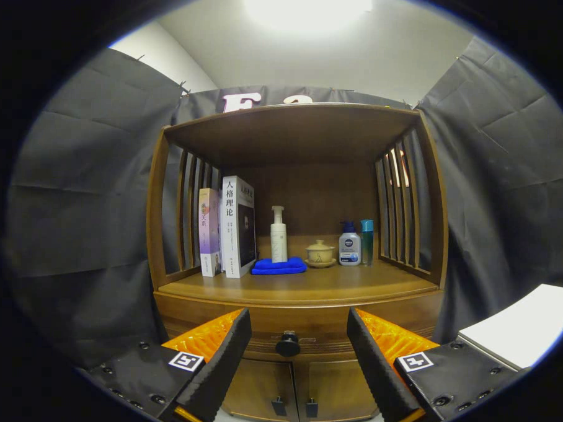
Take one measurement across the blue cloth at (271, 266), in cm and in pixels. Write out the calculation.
Actual size ~ 13.2 cm
Edge pixels: (252, 268), (305, 264)
Size in the image = sqrt((305 - 252)**2 + (268 - 264)**2) = 53 px
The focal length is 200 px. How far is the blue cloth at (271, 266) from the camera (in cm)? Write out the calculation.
Distance from the camera = focal length * actual size / size in the image = 200 * 13.2 / 53 = 49.8 cm
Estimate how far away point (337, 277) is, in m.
0.44
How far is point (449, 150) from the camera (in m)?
0.98
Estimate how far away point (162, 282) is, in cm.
32.8
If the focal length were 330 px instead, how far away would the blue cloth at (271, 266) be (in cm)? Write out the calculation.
Distance from the camera = focal length * actual size / size in the image = 330 * 13.2 / 53 = 82.2 cm
